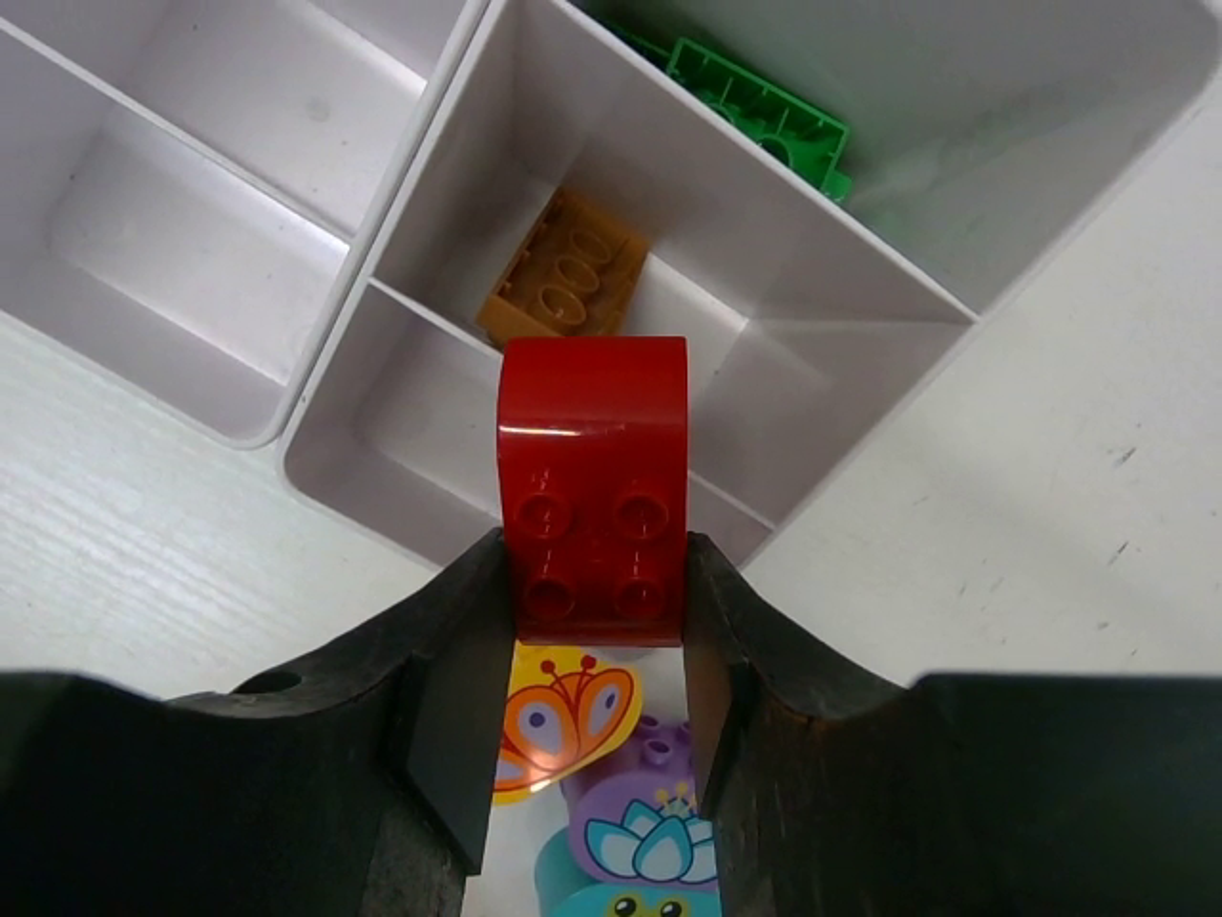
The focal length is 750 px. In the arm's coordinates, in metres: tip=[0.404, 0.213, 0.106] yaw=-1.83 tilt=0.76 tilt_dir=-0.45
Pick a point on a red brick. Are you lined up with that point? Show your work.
Red brick: pixel (592, 469)
Going straight down, the gripper lands at: (598, 549)
Error right in the image ≈ -0.004 m
Error up in the image ≈ 0.019 m
Image right, in the arm's axes = (cos(yaw), sin(yaw)) = (cos(-1.83), sin(-1.83)) = (-0.256, -0.967)
Image up, in the arm's axes = (-sin(yaw), cos(yaw)) = (0.967, -0.256)
Move = error right · image right + error up · image up = -0.004 · (-0.256, -0.967) + 0.019 · (0.967, -0.256) = (0.019, -0.001) m
Target = tip + move = (0.404, 0.213) + (0.019, -0.001) = (0.423, 0.212) m
Length of the move = √(0.019² + (-0.001)²) = 0.019 m
Lined up (within 0.02 m)? 0.019 < 0.02, so yes
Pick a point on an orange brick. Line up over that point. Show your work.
Orange brick: pixel (564, 287)
Going straight down, the gripper lands at: (598, 549)
Error right in the image ≈ -0.002 m
Error up in the image ≈ 0.054 m
Image right, in the arm's axes = (cos(yaw), sin(yaw)) = (cos(-1.83), sin(-1.83)) = (-0.256, -0.967)
Image up, in the arm's axes = (-sin(yaw), cos(yaw)) = (0.967, -0.256)
Move = error right · image right + error up · image up = -0.002 · (-0.256, -0.967) + 0.054 · (0.967, -0.256) = (0.053, -0.012) m
Target = tip + move = (0.404, 0.213) + (0.053, -0.012) = (0.457, 0.201) m
Length of the move = √(0.053² + (-0.012)²) = 0.054 m
Already lined up (within 0.02 m)? 0.054 ≥ 0.02, so no
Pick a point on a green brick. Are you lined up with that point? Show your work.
Green brick: pixel (764, 115)
Going straight down, the gripper lands at: (598, 549)
Error right in the image ≈ 0.047 m
Error up in the image ≈ 0.097 m
Image right, in the arm's axes = (cos(yaw), sin(yaw)) = (cos(-1.83), sin(-1.83)) = (-0.256, -0.967)
Image up, in the arm's axes = (-sin(yaw), cos(yaw)) = (0.967, -0.256)
Move = error right · image right + error up · image up = 0.047 · (-0.256, -0.967) + 0.097 · (0.967, -0.256) = (0.082, -0.070) m
Target = tip + move = (0.404, 0.213) + (0.082, -0.070) = (0.486, 0.143) m
Length of the move = √(0.082² + (-0.070)²) = 0.108 m
Lined up (within 0.02 m)? 0.108 ≥ 0.02, so no
